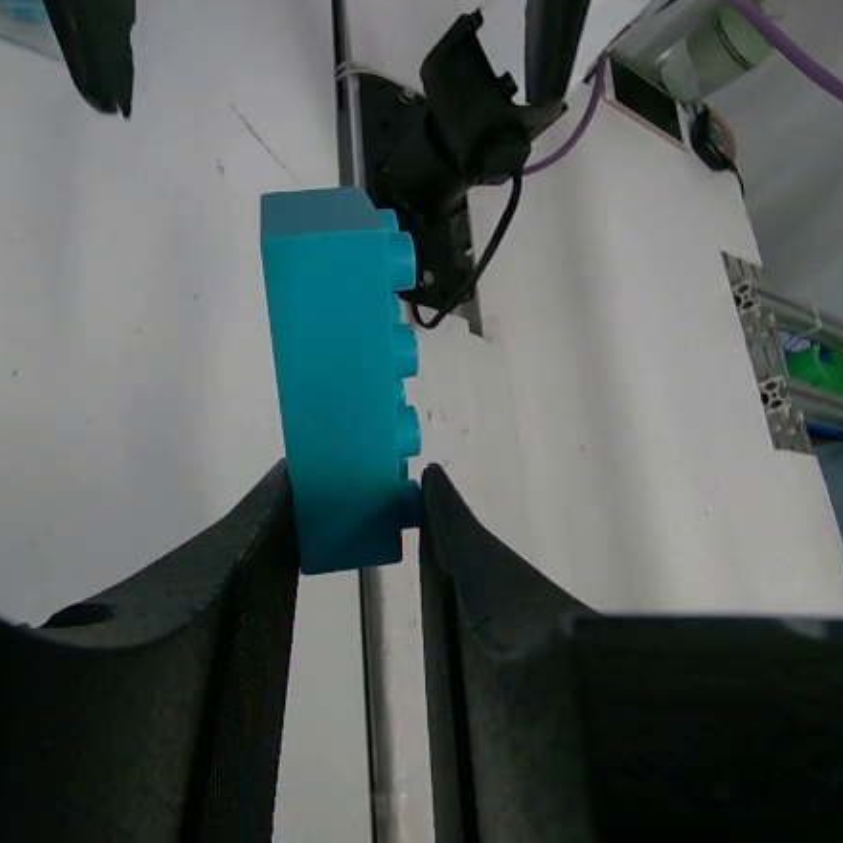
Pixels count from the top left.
How much is the width of the long teal lego? Reply in plain English. The long teal lego is approximately 2.3 centimetres in width.
The long teal lego — depth? Reply in plain English. The long teal lego lies at roughly 11.2 centimetres from the camera.
Please, the length of the long teal lego? Reply in plain English. Taking its longest dimension, the long teal lego measures about 6.7 centimetres.
